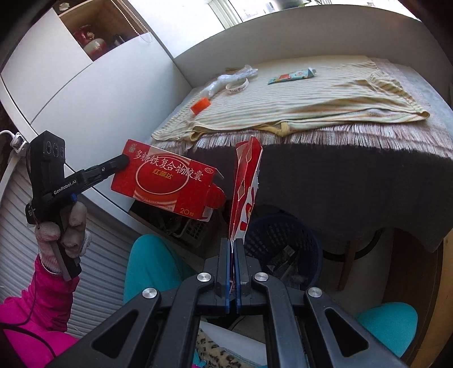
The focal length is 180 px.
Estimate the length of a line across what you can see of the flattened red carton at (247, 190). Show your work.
Real size ≈ 1.9 cm
Edge pixels: (234, 189), (257, 191)
Size in pixels = √((257 − 234)² + (191 − 189)²) = 23 px
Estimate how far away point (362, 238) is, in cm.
25.7
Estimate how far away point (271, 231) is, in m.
0.508
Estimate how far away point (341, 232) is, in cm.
27.4
